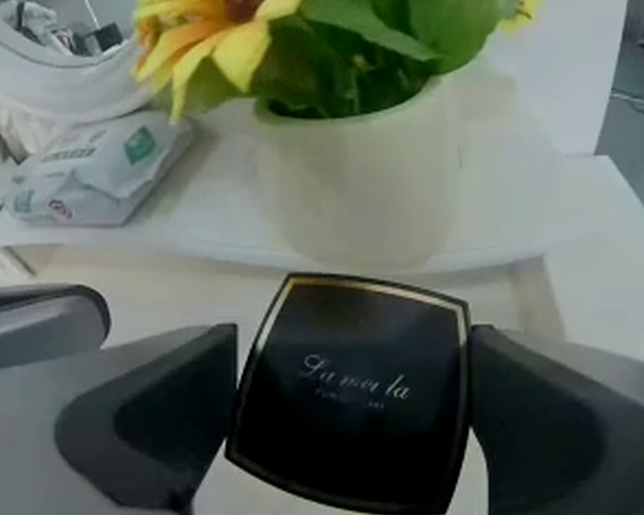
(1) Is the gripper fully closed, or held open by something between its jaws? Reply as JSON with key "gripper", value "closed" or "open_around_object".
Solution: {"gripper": "open_around_object"}
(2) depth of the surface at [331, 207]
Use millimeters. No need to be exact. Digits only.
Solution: 136
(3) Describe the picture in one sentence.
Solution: A gripper holds a black, gold-edged case with silver script on it, in front of a white surface with a potted yellow flower, a soft white packet and part of a white-framed mirror.
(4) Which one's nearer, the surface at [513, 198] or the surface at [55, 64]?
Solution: surface at [513, 198]
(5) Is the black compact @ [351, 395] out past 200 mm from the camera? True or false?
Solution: False
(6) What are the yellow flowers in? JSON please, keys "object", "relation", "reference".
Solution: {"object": "yellow flowers", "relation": "in", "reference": "white pot"}
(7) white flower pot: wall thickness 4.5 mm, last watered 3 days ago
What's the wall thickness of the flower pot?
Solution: The flower pot's wall thickness is 4.5 mm.
